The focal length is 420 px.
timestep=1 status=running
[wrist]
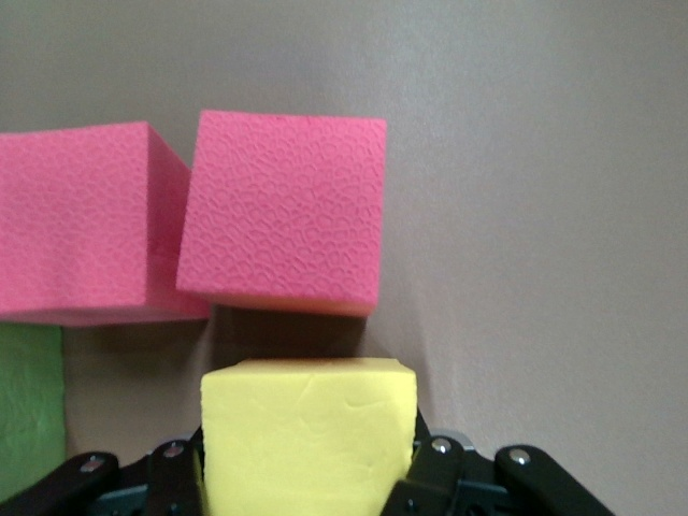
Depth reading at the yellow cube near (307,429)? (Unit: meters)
0.110m
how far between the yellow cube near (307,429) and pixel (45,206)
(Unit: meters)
0.103m
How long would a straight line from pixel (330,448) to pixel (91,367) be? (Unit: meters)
0.124m
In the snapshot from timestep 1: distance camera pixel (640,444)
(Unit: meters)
0.167m
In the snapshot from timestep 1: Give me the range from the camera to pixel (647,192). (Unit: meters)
0.190m
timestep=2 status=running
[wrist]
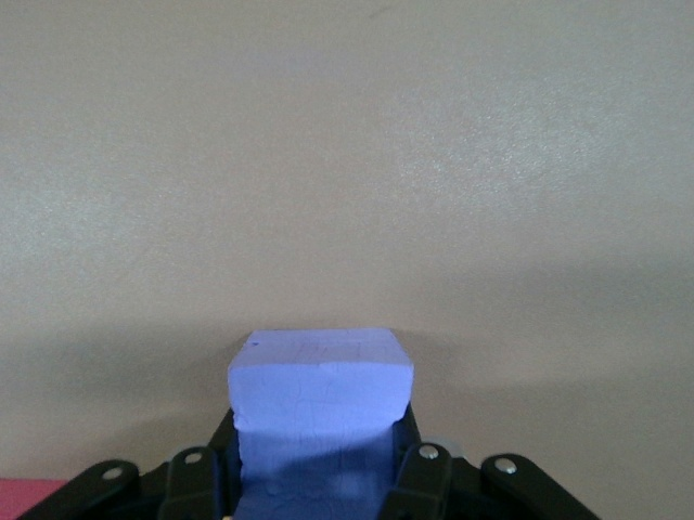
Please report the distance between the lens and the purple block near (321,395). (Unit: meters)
0.143m
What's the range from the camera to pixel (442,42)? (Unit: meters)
0.187m
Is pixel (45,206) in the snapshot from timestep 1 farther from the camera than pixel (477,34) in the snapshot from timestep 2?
No
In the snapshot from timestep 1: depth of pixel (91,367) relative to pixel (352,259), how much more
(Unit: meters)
0.054m
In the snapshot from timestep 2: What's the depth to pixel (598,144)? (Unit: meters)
0.190m
